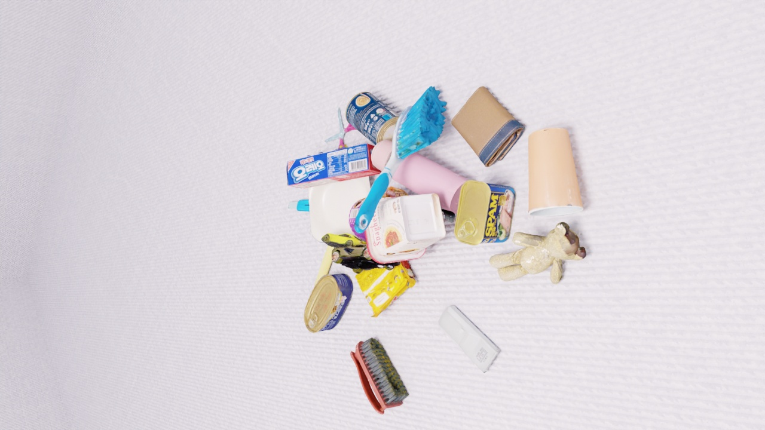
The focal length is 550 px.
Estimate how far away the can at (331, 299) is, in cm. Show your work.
Edges: (341, 273), (313, 332)
Physical size ≈ 14.2 cm
Size in the image = sqrt((341 - 313)^2 + (332 - 273)^2) = 65 px
Distance = focal length * physical size / size in the image = 550 * 14.2 / 65 = 120.2 cm
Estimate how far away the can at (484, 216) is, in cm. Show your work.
Edges: (476, 180), (476, 244)
Physical size ≈ 10.4 cm
Size in the image = 244 - 180 = 64 px
Distance = focal length * physical size / size in the image = 550 * 10.4 / 64 = 89.4 cm
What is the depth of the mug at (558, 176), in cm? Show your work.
Edges: (554, 128), (555, 215)
Physical size ≈ 13.1 cm
Size in the image = sqrt((555 - 554)^2 + (215 - 128)^2) = 87 px
Distance = focal length * physical size / size in the image = 550 * 13.1 / 87 = 82.8 cm
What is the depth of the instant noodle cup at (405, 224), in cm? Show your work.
Edges: (364, 232), (445, 232)
Physical size ≈ 13.8 cm
Size in the image = 445 - 364 = 81 px
Distance = focal length * physical size / size in the image = 550 * 13.8 / 81 = 93.7 cm
